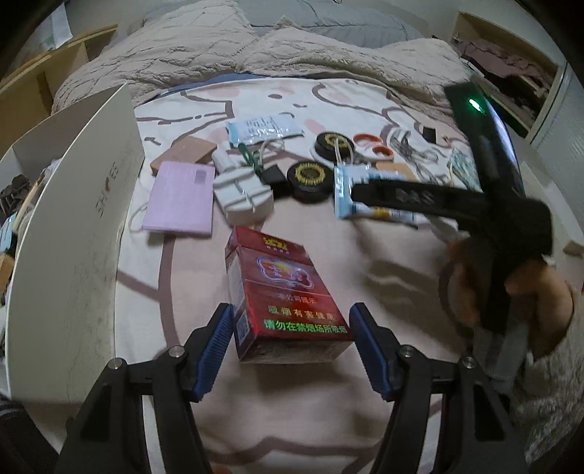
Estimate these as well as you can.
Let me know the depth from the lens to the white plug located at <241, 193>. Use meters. 0.199 meters
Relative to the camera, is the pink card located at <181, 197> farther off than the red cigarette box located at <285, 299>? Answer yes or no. yes
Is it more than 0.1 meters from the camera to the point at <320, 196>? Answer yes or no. yes
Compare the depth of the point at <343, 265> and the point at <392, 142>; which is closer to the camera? the point at <343, 265>
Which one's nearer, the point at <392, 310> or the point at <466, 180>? the point at <392, 310>
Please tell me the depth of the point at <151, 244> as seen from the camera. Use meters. 0.179 meters
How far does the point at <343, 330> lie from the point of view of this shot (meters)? 0.111 meters
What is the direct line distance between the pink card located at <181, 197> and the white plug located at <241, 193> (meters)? 0.060 meters
